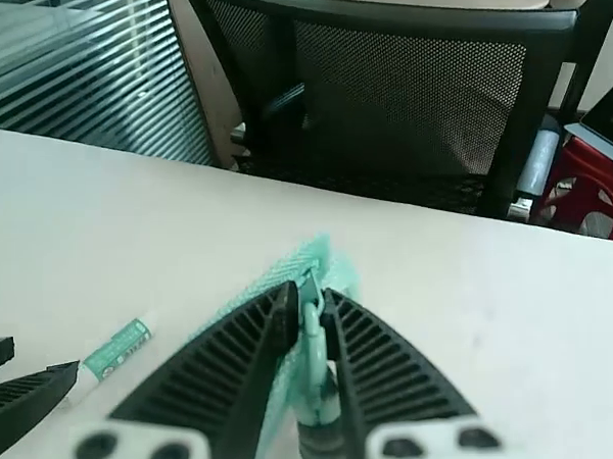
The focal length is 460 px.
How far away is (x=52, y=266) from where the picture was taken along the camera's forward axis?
0.368 meters

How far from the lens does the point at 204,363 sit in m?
0.103

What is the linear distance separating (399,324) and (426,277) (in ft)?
0.157

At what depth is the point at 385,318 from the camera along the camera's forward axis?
0.331 m

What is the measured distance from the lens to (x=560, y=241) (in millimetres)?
373

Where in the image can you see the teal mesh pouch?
(316, 261)

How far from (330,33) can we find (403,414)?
48.8 cm

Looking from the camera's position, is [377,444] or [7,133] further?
[7,133]

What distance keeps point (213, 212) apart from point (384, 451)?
1.130 feet

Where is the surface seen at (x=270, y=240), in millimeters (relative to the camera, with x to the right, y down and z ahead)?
(-30, 9, 382)

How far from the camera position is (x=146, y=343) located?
12.67 inches

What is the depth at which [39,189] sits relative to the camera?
1.400ft

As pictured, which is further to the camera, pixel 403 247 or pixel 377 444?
pixel 403 247

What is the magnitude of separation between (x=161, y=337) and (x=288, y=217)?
0.140 meters

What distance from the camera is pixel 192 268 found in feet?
1.193

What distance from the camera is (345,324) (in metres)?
0.116

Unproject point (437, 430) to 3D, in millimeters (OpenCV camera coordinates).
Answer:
(22, 34, 77)

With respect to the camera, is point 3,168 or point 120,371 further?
point 3,168
